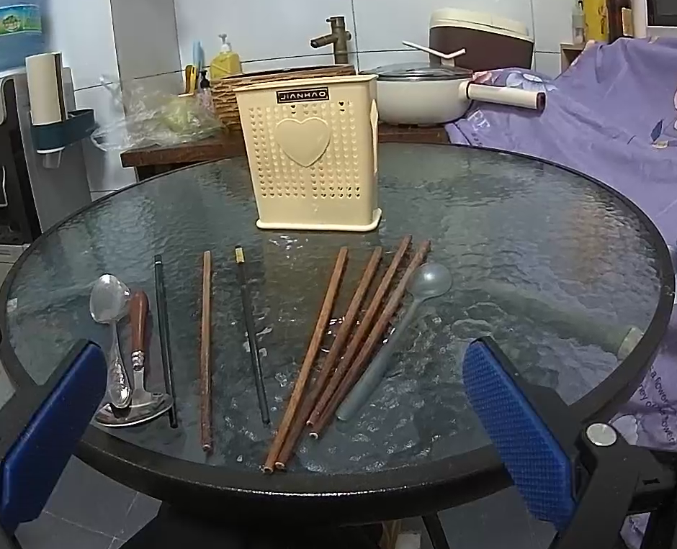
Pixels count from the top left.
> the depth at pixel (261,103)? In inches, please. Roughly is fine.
~16in
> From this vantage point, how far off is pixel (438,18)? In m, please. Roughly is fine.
~1.05m
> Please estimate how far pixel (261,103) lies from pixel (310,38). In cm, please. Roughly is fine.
~101cm
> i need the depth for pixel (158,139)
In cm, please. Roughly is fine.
~102cm
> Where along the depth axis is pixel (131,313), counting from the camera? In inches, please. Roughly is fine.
~12in
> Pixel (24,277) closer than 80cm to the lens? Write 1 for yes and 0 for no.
1
